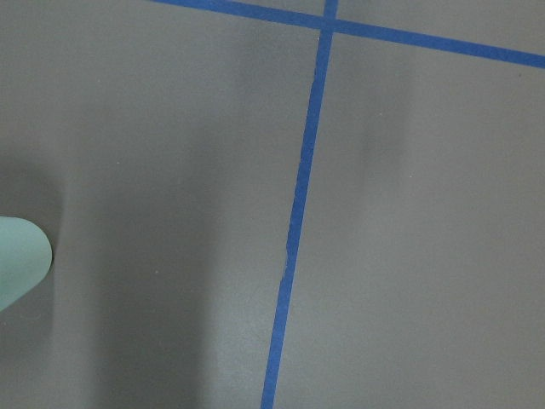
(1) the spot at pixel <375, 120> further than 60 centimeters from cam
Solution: Nope
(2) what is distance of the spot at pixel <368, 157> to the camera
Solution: Its depth is about 31.8 centimeters.
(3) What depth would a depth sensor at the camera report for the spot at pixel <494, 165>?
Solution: I'd say 32.3 centimeters.
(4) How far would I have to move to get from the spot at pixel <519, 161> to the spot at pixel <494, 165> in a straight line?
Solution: Best guess: 2.2 centimeters.
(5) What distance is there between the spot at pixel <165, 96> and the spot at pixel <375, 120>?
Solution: Roughly 16.8 centimeters.
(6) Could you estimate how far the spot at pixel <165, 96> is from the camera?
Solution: 30.8 centimeters from the camera.
